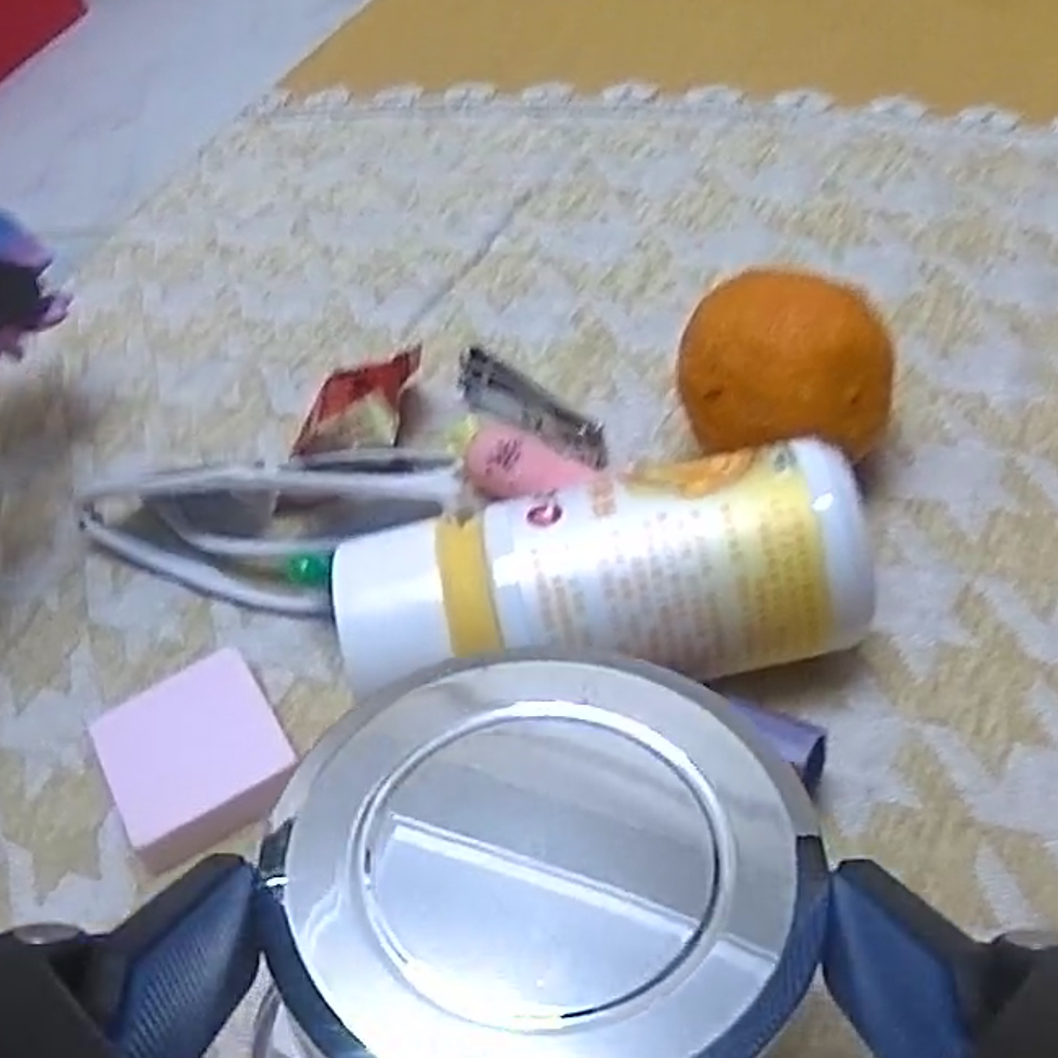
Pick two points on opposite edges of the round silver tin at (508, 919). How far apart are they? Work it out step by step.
True span ≈ 5.9 cm
Opposite edges: (262, 913), (822, 927)
Span in pixels = sqrt((822 - 262)^2 + (927 - 913)^2) = 560 px
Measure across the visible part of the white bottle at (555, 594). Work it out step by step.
True span ≈ 10.7 cm
Opposite edges: (339, 632), (870, 539)
Span in pixels = sqrt((870 - 339)^2 + (632 - 539)^2) = 539 px
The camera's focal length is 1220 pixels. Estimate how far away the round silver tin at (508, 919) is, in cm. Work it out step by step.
Depth = focal length * true span / span in pixels = 1220 * 5.9 / 560 = 12.9 cm
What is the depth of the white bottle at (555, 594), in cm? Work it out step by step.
Depth = focal length * true span / span in pixels = 1220 * 10.7 / 539 = 24.2 cm
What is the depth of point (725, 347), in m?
0.273
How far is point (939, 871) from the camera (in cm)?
22.6
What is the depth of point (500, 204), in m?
0.416
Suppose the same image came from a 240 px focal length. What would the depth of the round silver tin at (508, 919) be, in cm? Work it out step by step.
Depth = focal length * true span / span in pixels = 240 * 5.9 / 560 = 2.5 cm
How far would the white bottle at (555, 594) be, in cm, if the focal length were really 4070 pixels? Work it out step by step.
Depth = focal length * true span / span in pixels = 4070 * 10.7 / 539 = 80.8 cm
